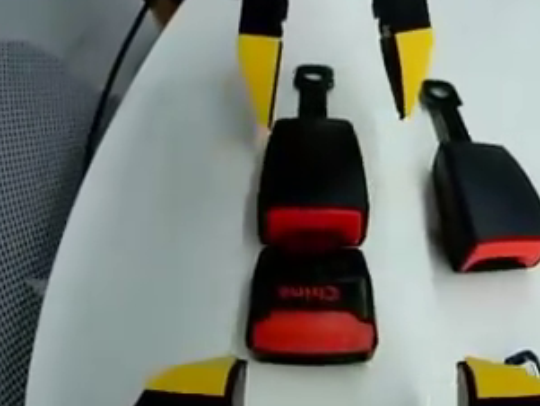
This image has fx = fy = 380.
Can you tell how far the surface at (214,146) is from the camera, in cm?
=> 23.1 cm.
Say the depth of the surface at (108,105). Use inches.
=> 11.0 in.
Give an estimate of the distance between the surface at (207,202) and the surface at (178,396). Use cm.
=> 13.3 cm.
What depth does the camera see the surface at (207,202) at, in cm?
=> 20.6 cm.
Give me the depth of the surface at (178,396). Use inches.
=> 3.2 in.
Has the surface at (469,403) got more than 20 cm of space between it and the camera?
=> No.
